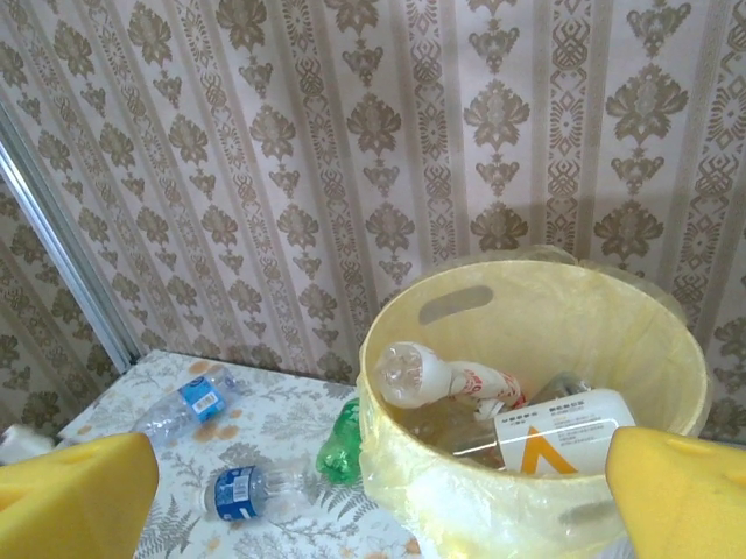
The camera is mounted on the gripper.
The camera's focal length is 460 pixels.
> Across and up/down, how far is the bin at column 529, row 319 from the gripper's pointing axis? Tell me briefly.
Move 171 millimeters right and 181 millimeters down.
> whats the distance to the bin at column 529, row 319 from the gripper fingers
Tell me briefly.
Something like 442 millimeters.
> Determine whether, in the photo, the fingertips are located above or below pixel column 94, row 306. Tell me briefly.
In the photo, the fingertips are below pixel column 94, row 306.
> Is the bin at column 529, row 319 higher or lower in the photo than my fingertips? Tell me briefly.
The bin at column 529, row 319 is higher in the photo.
